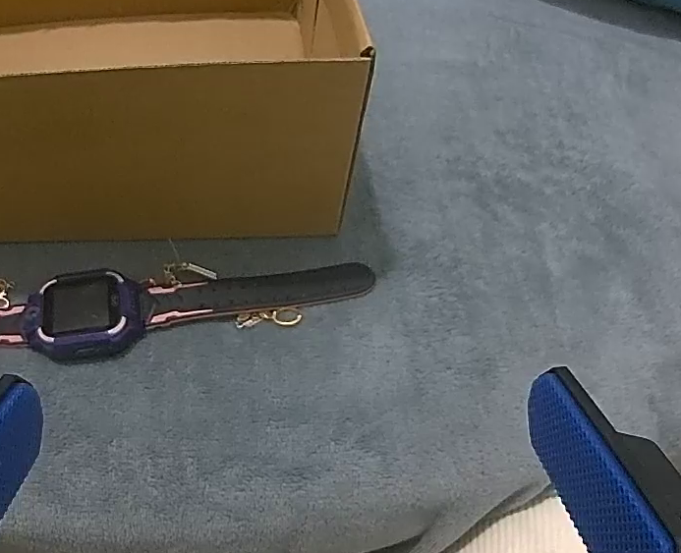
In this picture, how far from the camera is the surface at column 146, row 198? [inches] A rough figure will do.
10 inches.
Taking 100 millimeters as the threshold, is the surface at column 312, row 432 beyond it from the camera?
Yep.
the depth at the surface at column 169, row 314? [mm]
266 millimeters.
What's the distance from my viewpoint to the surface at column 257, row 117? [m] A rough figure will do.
0.23 meters.
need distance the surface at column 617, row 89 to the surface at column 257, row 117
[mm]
319 millimeters.
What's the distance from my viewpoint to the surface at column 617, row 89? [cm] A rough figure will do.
42 centimeters.
